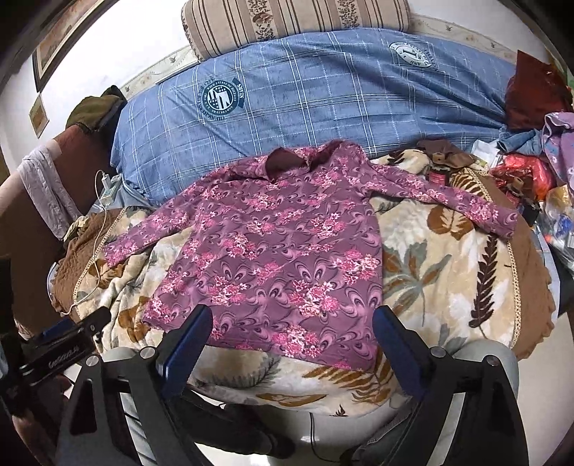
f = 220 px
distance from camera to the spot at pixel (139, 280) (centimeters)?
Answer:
44.4 centimeters
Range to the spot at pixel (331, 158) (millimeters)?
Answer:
517 millimeters
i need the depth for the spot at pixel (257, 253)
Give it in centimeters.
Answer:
37.7 centimeters
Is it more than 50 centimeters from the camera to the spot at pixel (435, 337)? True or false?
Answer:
false
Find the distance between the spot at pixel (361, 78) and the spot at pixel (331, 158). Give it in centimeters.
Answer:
24.3 centimeters
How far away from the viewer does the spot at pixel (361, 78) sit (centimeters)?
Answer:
43.0 centimeters
